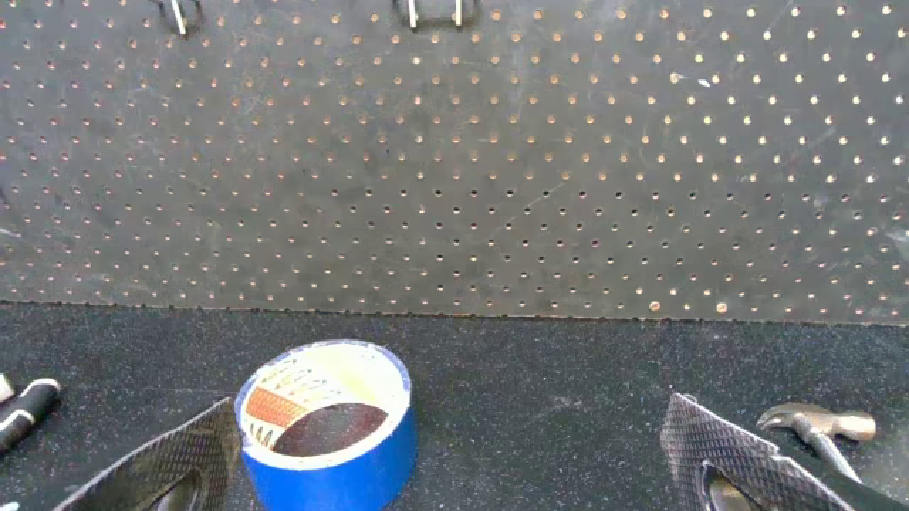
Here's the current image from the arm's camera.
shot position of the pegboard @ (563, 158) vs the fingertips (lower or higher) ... higher
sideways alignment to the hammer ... 20.7 cm to the right
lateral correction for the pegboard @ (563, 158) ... 7.2 cm to the right
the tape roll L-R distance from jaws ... 8.5 cm to the left
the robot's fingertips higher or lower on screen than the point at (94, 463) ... higher
